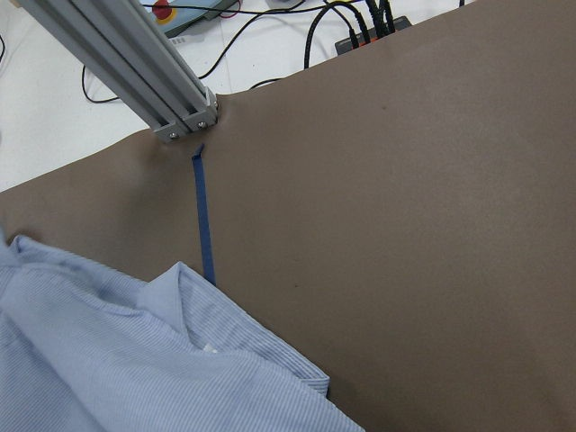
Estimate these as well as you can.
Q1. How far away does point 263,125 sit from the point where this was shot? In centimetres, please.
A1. 40.4 centimetres.

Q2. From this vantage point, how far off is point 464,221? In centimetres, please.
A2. 30.7 centimetres.

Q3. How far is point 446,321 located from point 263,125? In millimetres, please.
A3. 240 millimetres.

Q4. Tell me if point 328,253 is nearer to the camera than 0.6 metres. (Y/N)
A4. Y.

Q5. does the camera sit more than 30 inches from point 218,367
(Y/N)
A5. N.

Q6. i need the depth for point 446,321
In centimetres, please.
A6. 28.4 centimetres.

